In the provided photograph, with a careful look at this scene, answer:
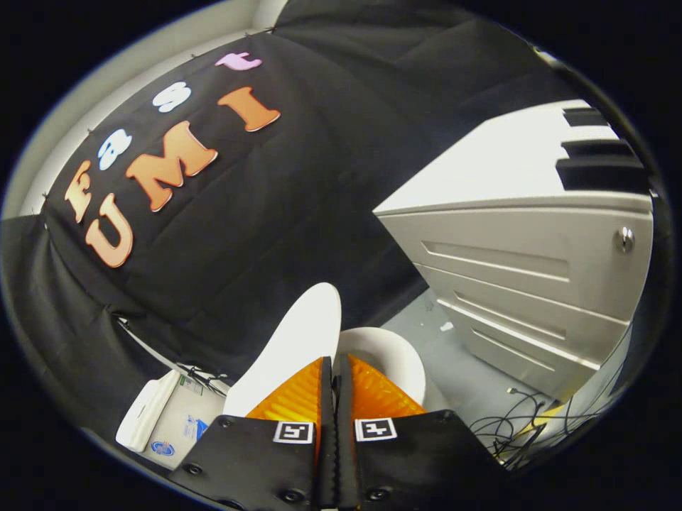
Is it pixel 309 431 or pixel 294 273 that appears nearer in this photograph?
pixel 309 431

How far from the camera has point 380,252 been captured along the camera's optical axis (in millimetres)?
1021

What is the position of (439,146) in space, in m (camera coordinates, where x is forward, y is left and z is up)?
(0.902, -0.457, 0.585)

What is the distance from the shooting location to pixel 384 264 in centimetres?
103.9

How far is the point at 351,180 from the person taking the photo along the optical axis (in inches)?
36.13

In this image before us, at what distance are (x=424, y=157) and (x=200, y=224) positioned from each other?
1.044 metres

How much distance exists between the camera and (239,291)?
37.45 inches

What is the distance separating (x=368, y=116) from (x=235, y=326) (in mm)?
1294

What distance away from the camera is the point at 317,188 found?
898mm

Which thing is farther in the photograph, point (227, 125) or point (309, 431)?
point (227, 125)

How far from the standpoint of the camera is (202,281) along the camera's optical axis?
90.5cm

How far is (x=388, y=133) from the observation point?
0.894 metres

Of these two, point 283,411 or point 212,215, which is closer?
point 283,411

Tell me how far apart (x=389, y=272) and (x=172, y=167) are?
1.125 meters

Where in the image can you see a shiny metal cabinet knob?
(624, 239)

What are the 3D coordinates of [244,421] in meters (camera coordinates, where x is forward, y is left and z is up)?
(0.060, 0.036, -0.071)

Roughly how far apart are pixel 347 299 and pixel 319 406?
982 mm

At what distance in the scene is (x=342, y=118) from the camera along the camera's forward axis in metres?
0.839
